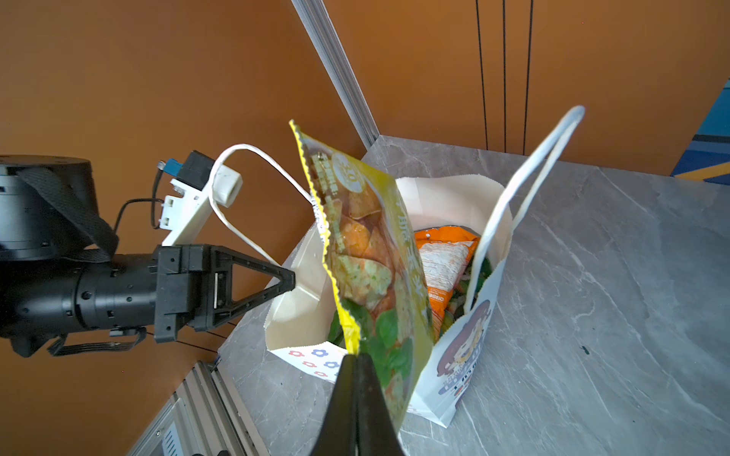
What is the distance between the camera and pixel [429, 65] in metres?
0.506 m.

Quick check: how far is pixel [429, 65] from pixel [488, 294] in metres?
0.459 m.

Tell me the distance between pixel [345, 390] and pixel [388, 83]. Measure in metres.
0.649 m.

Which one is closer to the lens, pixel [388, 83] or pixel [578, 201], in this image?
Pixel [578, 201].

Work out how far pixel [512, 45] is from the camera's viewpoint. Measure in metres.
0.396 m.

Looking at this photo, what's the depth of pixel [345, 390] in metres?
0.074 m.

